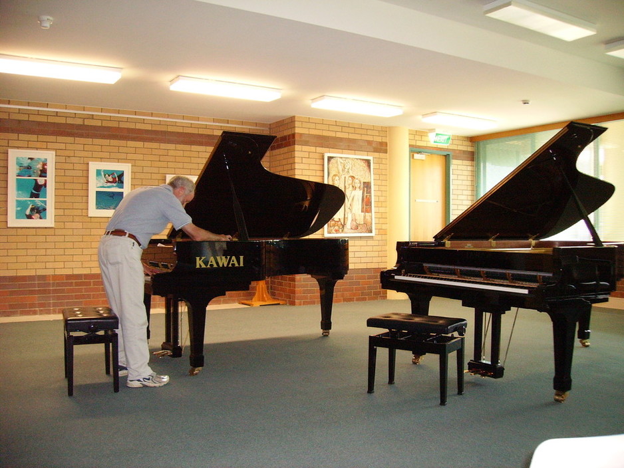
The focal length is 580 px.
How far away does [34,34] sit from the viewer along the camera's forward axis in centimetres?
514

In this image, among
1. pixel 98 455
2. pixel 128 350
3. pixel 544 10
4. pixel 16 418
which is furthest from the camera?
pixel 544 10

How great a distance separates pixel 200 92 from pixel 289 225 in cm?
221

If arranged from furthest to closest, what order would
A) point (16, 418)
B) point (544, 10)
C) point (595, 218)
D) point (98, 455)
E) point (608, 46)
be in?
point (595, 218)
point (608, 46)
point (544, 10)
point (16, 418)
point (98, 455)

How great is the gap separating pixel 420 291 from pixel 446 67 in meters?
2.89

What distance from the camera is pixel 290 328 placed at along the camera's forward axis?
686 cm

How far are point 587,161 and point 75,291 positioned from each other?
311 inches

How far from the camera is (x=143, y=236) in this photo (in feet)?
14.1

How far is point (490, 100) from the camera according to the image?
7.91 meters

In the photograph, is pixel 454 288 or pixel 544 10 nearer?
pixel 454 288

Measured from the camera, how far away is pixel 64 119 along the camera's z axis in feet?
25.8

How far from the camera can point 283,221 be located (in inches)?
235

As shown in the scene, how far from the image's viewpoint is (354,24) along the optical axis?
5141 mm

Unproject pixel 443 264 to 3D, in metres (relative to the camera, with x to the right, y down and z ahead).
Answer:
(1.04, 0.25, 4.60)

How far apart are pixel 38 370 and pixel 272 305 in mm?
4387

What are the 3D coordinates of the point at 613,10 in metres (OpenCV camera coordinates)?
(2.88, -2.13, 5.54)

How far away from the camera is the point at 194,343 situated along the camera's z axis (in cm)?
462

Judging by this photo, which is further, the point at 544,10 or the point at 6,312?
the point at 6,312

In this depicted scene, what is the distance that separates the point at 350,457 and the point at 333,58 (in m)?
4.16

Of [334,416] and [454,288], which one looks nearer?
[334,416]

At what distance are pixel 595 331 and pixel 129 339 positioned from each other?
5275mm

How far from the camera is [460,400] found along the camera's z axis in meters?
3.96

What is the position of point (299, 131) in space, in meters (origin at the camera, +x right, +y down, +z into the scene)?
(-0.19, -1.55, 8.83)
